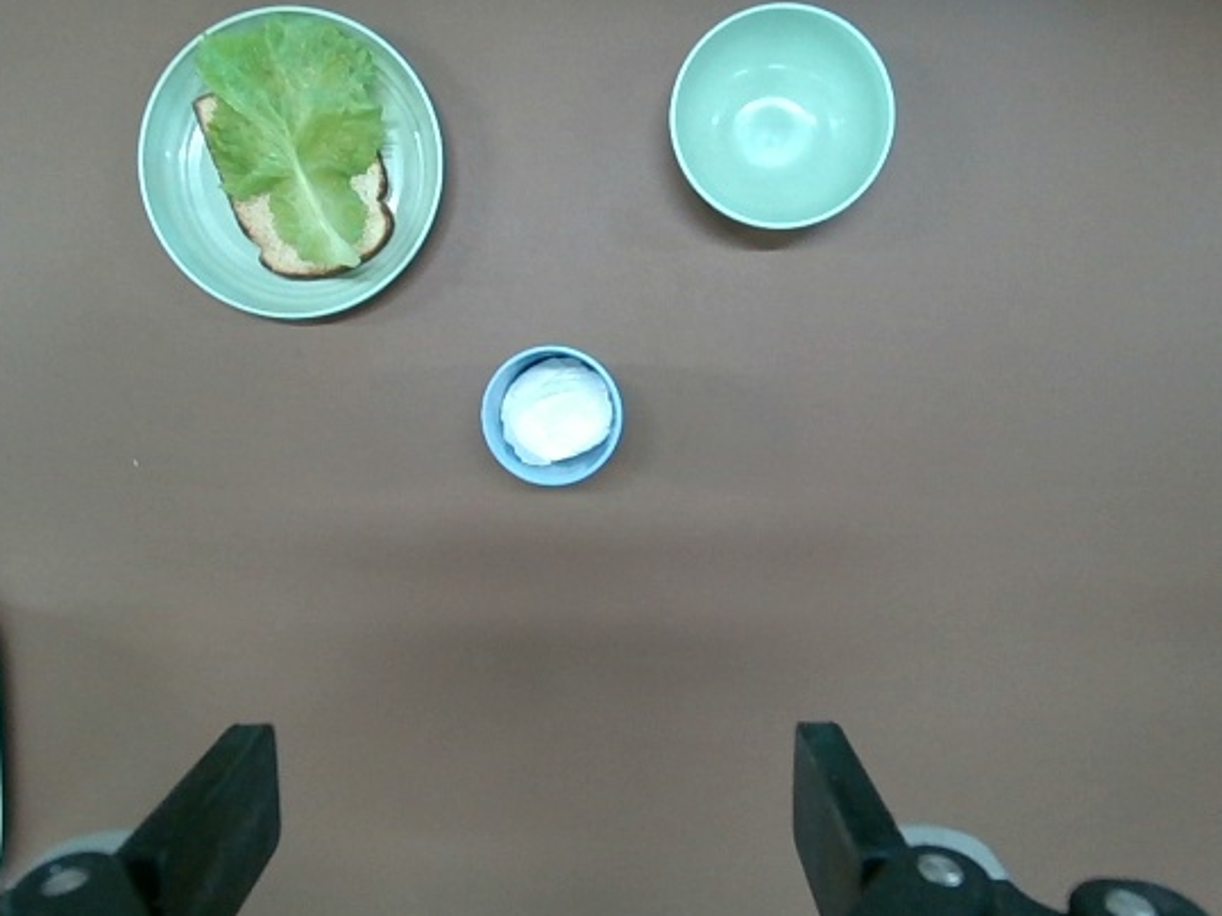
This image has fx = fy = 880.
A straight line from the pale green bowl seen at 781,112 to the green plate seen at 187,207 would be 39cm long.
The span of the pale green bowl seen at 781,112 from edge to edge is 14cm.
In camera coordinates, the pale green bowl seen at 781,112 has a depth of 57cm.
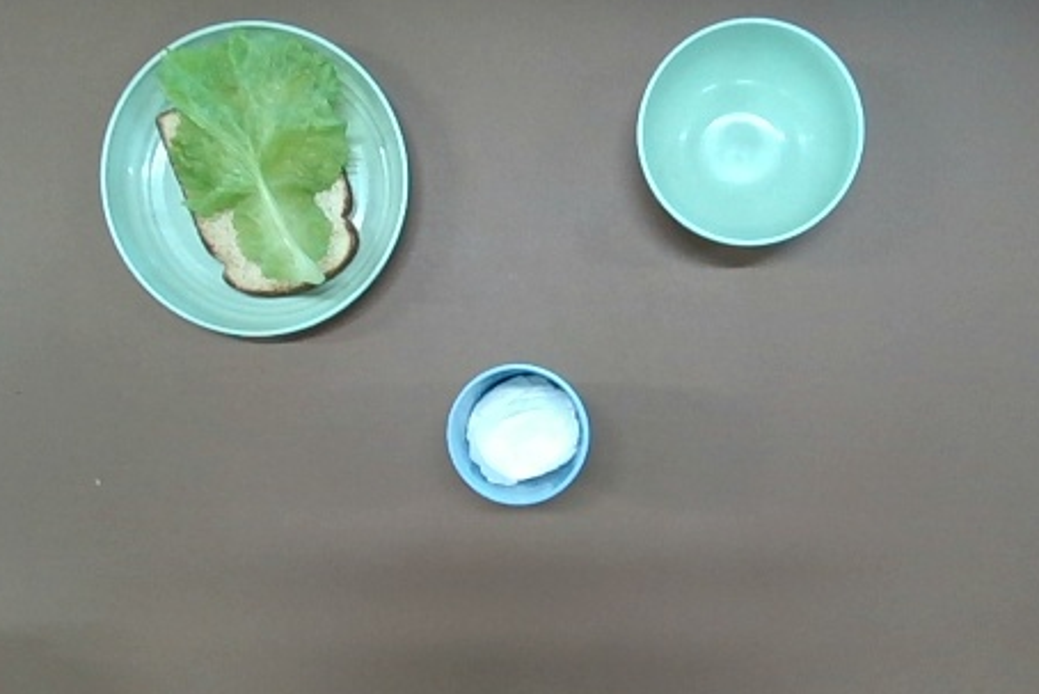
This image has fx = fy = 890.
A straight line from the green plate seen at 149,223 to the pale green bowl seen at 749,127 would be 39cm long.
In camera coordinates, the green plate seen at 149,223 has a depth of 58cm.
